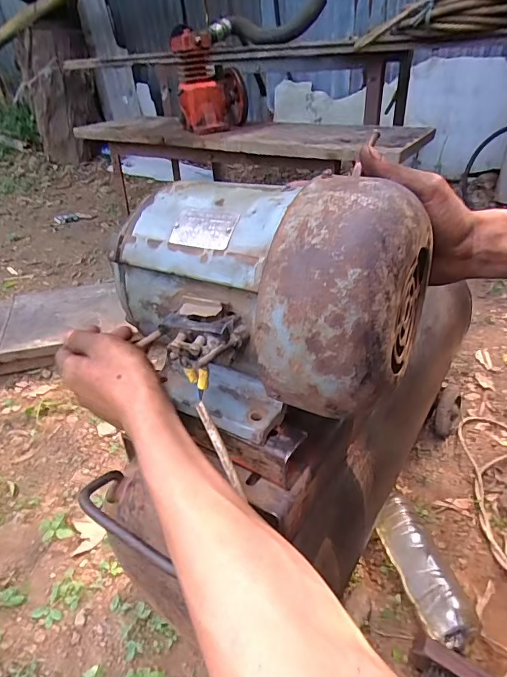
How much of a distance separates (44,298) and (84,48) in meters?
1.87

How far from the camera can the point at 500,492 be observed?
673 mm

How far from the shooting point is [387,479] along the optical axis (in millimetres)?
479

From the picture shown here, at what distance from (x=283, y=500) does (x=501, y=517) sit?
49.4cm

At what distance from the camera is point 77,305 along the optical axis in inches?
43.61

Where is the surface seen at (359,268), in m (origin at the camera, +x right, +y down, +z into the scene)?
(0.058, -0.038, 0.235)

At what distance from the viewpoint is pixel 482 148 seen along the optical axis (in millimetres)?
1948

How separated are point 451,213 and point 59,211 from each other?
78.88 inches

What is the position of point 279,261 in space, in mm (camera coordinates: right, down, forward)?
(15, -45, 252)

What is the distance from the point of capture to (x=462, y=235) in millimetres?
325

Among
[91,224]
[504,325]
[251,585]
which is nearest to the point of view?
[251,585]

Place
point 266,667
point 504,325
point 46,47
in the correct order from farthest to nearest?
point 46,47, point 504,325, point 266,667

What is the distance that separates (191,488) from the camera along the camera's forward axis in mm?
256

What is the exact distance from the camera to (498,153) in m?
2.02

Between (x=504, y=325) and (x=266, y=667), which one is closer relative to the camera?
(x=266, y=667)

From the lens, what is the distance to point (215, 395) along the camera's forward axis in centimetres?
35.6

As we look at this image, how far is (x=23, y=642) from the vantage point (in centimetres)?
52.3

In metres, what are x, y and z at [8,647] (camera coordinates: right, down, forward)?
(-0.296, 0.372, 0.516)

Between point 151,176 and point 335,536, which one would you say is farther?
point 151,176

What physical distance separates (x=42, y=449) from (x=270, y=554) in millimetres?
695

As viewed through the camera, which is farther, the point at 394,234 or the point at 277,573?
the point at 394,234

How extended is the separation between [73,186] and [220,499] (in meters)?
2.44

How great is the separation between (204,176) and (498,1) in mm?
1915
